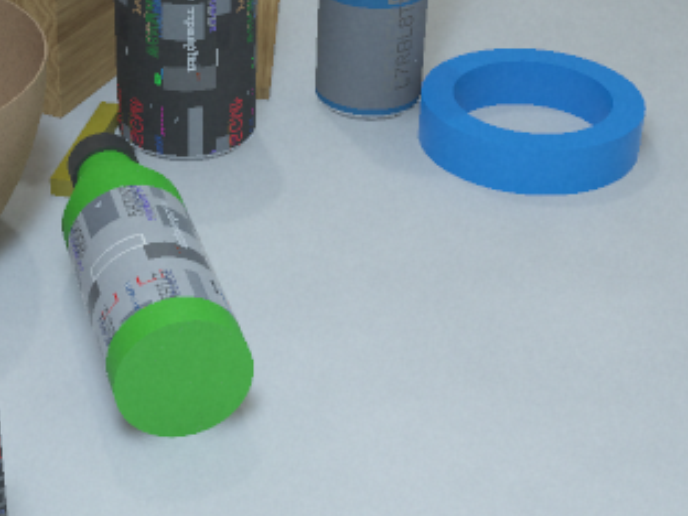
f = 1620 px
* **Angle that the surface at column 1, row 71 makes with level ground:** 73°
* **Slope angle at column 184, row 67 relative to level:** 90°
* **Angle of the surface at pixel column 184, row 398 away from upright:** 0°
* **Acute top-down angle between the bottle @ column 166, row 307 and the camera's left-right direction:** 72°
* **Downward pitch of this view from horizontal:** 33°
